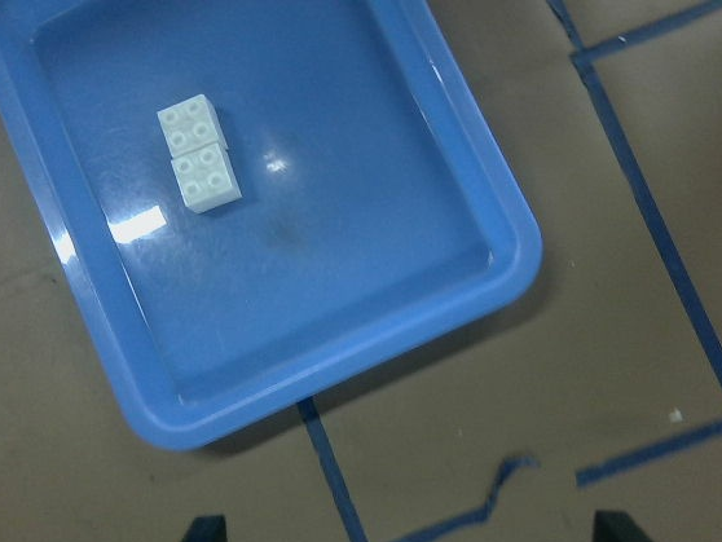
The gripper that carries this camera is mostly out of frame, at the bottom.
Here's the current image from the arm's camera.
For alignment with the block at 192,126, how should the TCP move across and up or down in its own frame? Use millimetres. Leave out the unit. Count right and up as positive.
(-119, 148)
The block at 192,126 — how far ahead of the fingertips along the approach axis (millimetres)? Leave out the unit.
234
